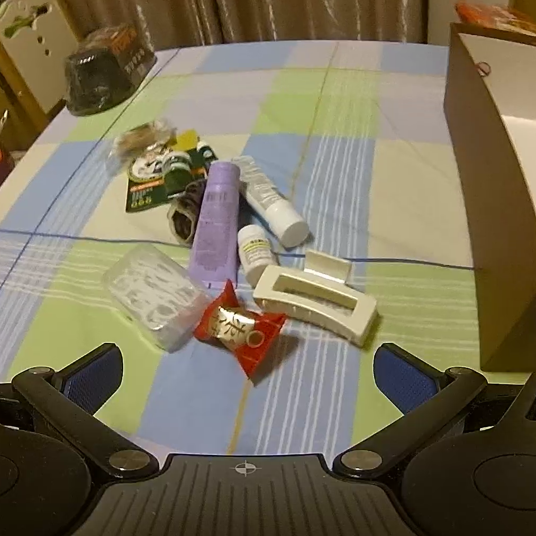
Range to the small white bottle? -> The camera is 302 millimeters from the small white bottle.
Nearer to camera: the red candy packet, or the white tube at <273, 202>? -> Going with the red candy packet.
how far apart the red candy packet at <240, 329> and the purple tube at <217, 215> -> They're about 109 millimeters apart.
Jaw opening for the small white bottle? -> Looks like 26 millimeters.
